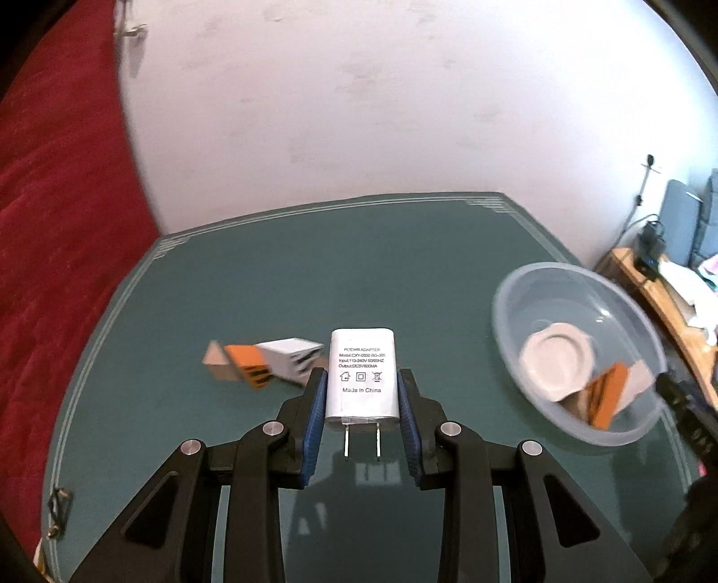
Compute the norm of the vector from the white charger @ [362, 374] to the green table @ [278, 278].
258 millimetres.
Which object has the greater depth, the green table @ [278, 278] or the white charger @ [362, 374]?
The green table.
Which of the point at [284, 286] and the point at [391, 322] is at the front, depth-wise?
The point at [391, 322].
